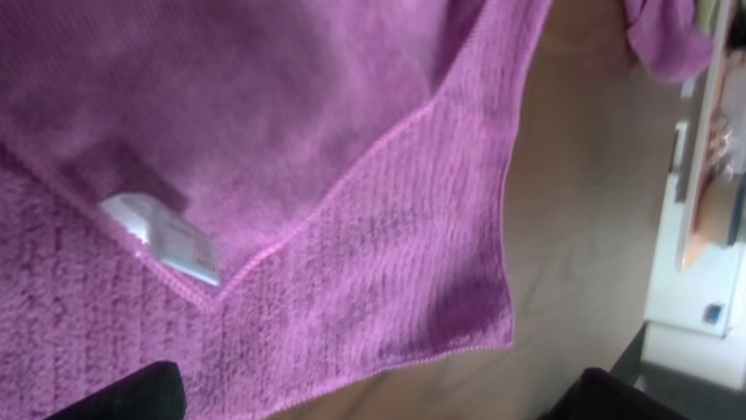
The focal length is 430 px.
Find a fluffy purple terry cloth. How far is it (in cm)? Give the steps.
Pixel: (672, 46)
Edge pixels: (629, 41), (711, 41)
Apparent size = 711 - 629 = 82 px
True size ~ 8.6 cm
Distance = focal length * true size / apparent size = 430 * 8.6 / 82 = 45.1 cm
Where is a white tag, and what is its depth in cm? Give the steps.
Pixel: (181, 249)
Edge pixels: (112, 197), (220, 275)
Apparent size = sqrt((220 - 112)**2 + (275 - 197)**2) = 133 px
True size ~ 4.3 cm
Distance = focal length * true size / apparent size = 430 * 4.3 / 133 = 13.9 cm
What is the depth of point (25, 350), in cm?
11.8
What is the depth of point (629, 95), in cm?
50.1
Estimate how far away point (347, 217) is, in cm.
19.7
